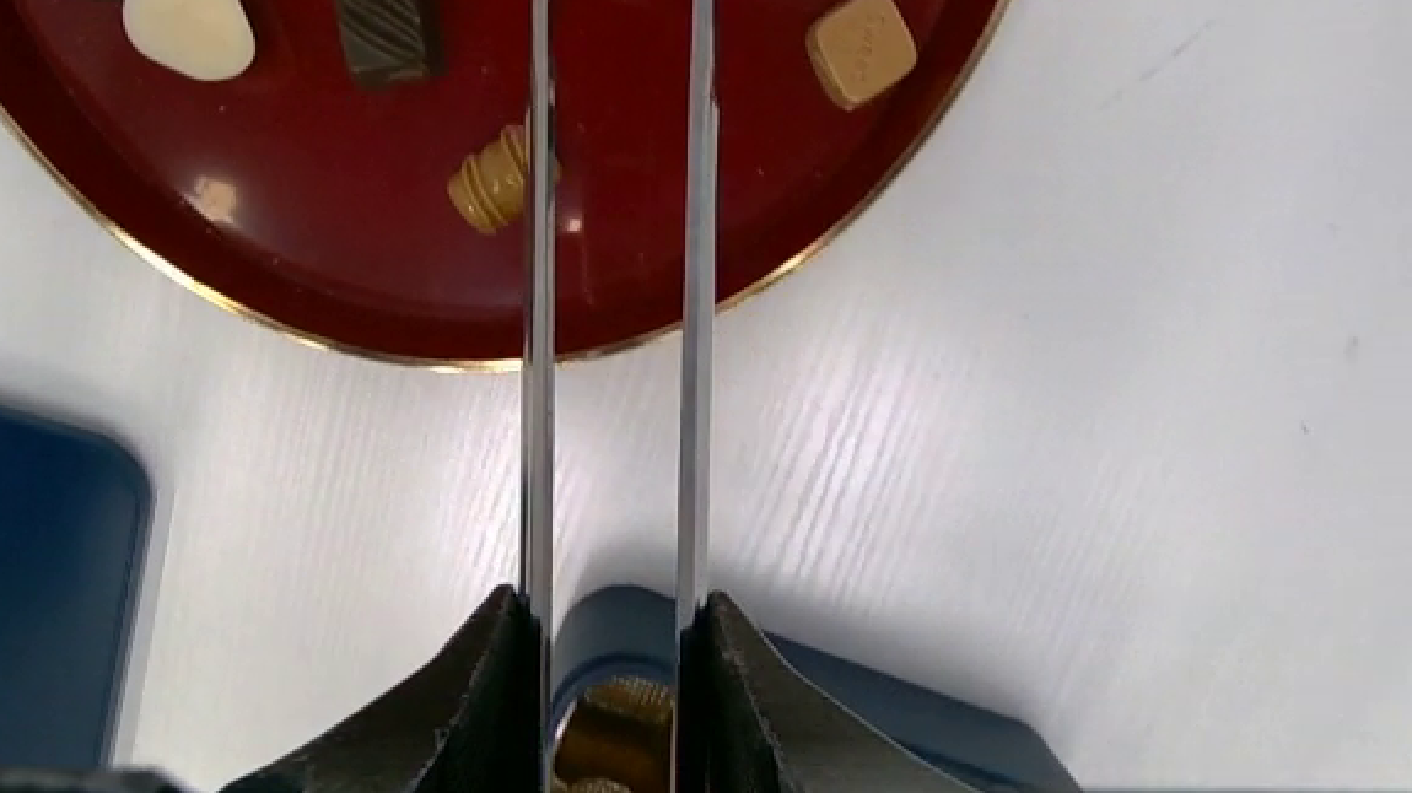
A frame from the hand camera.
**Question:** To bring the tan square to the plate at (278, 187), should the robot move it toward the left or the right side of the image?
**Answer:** left

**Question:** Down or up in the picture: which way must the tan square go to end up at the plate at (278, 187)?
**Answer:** down

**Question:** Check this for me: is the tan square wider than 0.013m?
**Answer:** Yes.

